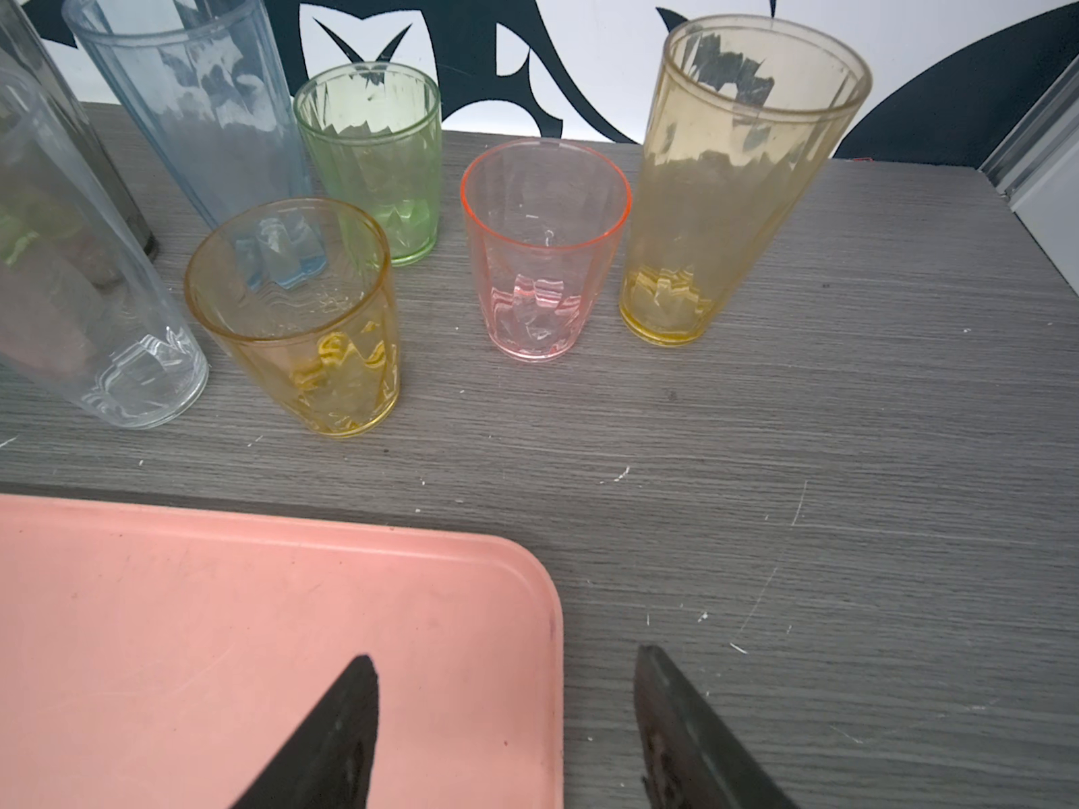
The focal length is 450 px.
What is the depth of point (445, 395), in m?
0.27
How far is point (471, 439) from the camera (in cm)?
25.6
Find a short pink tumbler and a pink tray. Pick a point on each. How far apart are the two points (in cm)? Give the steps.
Short pink tumbler: at (542, 265), depth ~ 21.2 cm
Pink tray: at (119, 647), depth ~ 19.7 cm
Difference in the image plane ~ 24.6 cm
Depth difference = 21.2 - 19.7 = 1.5 cm
Straight-line distance = sqrt(difference in the image plane**2 + depth difference**2) = sqrt(24.6**2 + 1.5**2) = 24.6 cm
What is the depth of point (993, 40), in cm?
36.6
